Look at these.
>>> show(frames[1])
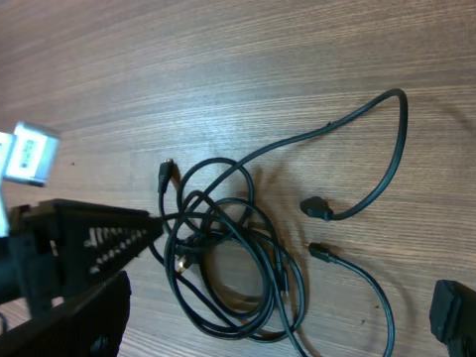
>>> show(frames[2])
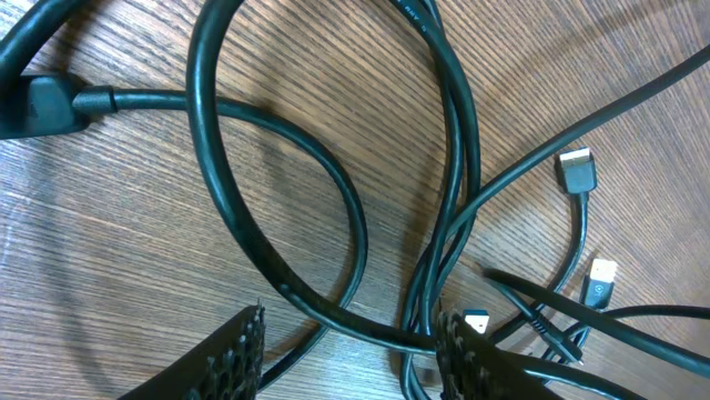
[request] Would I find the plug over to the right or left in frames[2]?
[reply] left
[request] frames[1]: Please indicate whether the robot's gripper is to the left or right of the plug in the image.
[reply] left
